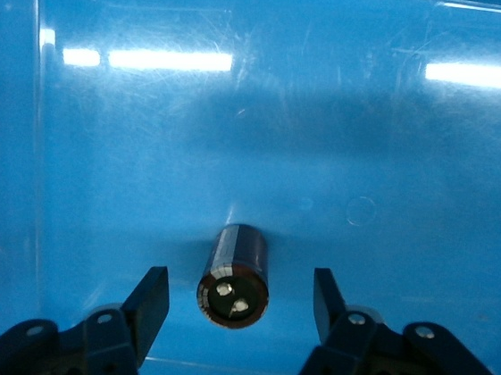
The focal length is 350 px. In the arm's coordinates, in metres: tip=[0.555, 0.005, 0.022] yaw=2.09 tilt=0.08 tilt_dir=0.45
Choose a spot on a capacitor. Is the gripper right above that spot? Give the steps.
Capacitor: pixel (235, 275)
Going straight down, the gripper lands at: (240, 295)
Error right in the image ≈ 0.000 m
Error up in the image ≈ 0.021 m
Image right, in the arm's axes = (cos(yaw), sin(yaw)) = (cos(2.09), sin(2.09)) = (-0.496, 0.868)
Image up, in the arm's axes = (-sin(yaw), cos(yaw)) = (-0.868, -0.496)
Move = error right × image right + error up × image up = 0.000 × (-0.496, 0.868) + 0.021 × (-0.868, -0.496) = (-0.018, -0.010) m
Goal = tip + move = (0.555, 0.005) + (-0.018, -0.010) = (0.537, -0.005) m
Distance to move = √((-0.018)² + (-0.010)²) = 0.021 m
Lined up (within 0.02 m)? 0.021 ≥ 0.02, so no
